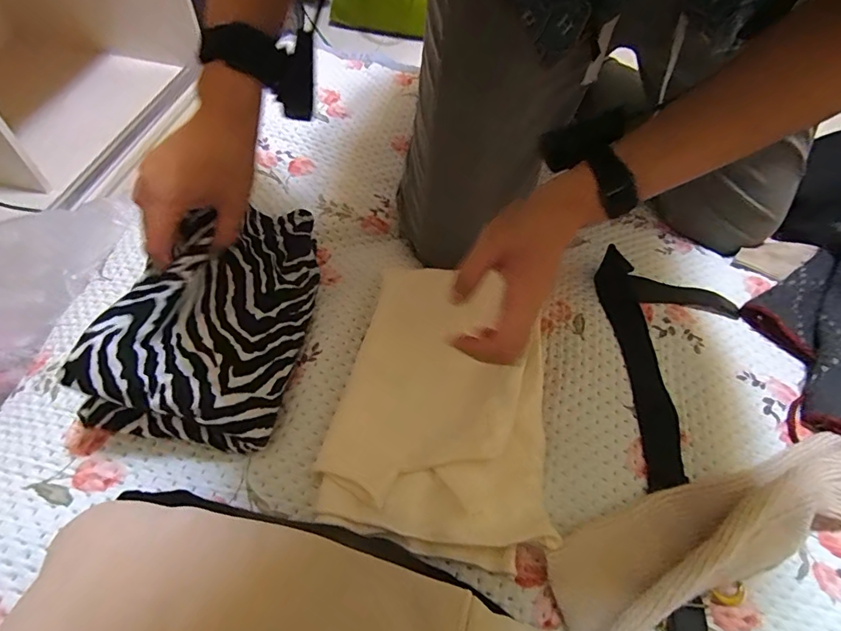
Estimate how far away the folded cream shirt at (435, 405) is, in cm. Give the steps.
Edges: (437, 269), (437, 557)
Actual size ≈ 27.0 cm
Size in the image = 557 - 269 = 288 px
Focal length ≈ 470 px
Depth = focal length * actual size / size in the image = 470 * 27.0 / 288 = 44.1 cm
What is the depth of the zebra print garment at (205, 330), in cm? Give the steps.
Edges: (73, 345), (304, 343)
Actual size ≈ 21.7 cm
Size in the image = sqrt((304 - 73)^2 + (345 - 343)^2) = 231 px
Depth = focal length * actual size / size in the image = 470 * 21.7 / 231 = 44.2 cm
